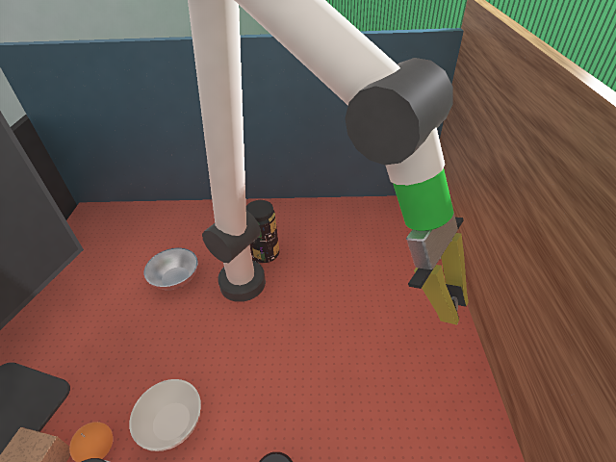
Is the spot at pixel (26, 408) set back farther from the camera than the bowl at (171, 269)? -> nope
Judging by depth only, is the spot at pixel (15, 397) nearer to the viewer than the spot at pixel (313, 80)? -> yep
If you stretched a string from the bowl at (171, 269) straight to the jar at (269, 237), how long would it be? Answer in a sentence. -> The direct distance between the bowl at (171, 269) and the jar at (269, 237) works out to 25.3 centimetres.
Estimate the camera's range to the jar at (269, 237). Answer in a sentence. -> The range from the camera to the jar at (269, 237) is 87.5 centimetres.
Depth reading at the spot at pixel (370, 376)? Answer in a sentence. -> Relative to the camera, the spot at pixel (370, 376) sits at a depth of 71.3 centimetres.
